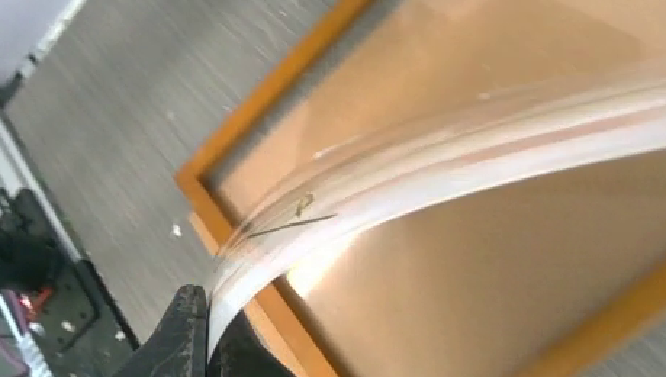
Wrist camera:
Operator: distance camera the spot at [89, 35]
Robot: Around 71.0 cm.
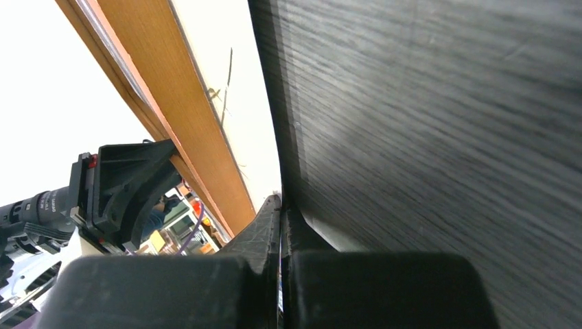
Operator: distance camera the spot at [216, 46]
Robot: Around 10.2 cm.
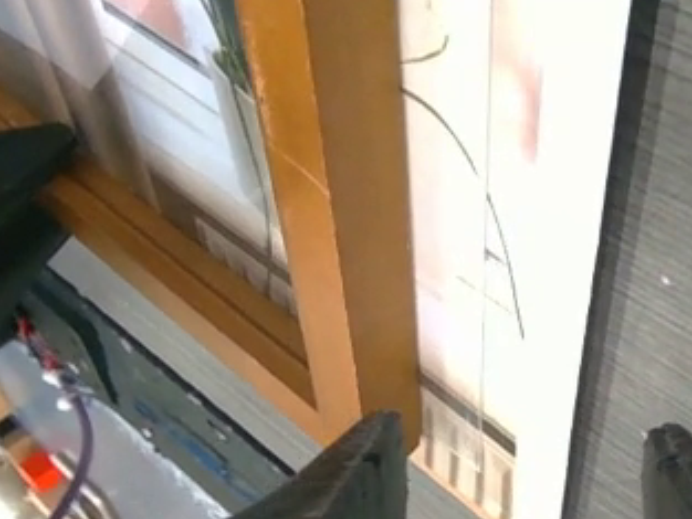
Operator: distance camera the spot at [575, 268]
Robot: Around 18.0 cm.
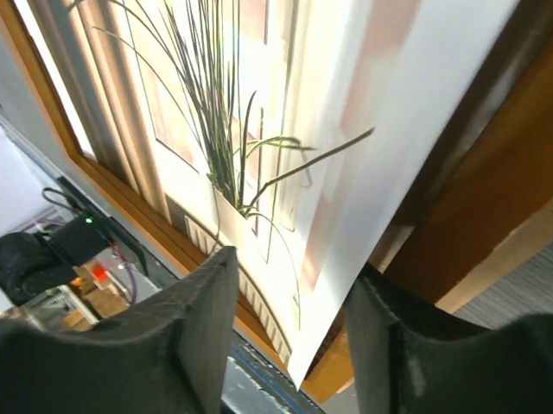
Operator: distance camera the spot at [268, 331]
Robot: Around 27.7 cm.
